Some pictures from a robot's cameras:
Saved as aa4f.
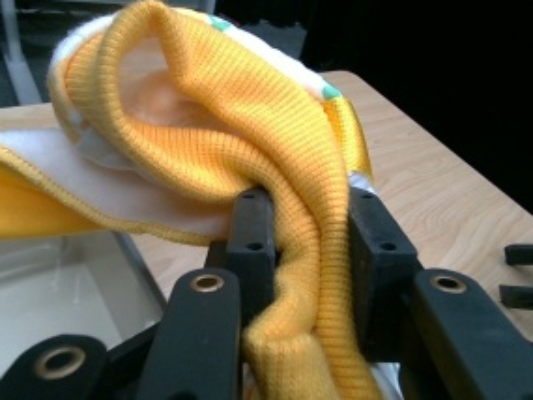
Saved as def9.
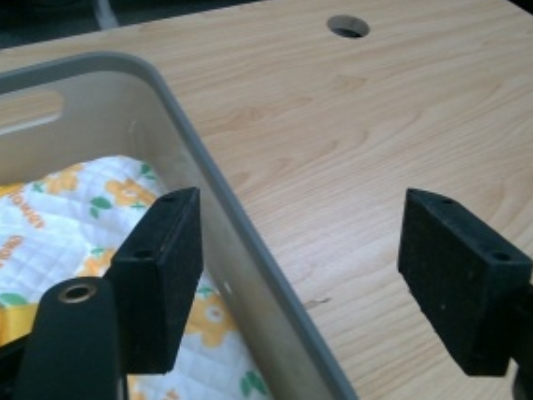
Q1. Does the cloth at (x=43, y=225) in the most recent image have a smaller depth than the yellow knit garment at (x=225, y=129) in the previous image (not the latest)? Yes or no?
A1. No.

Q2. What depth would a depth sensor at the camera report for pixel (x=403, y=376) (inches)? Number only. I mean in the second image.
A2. 9.2

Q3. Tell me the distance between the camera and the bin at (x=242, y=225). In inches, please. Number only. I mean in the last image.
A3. 7.1

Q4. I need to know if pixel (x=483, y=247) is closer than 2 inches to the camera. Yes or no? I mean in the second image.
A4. No.

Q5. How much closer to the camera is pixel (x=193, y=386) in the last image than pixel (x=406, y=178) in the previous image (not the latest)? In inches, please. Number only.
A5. 12.7

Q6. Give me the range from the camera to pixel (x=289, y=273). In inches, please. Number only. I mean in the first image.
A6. 3.4

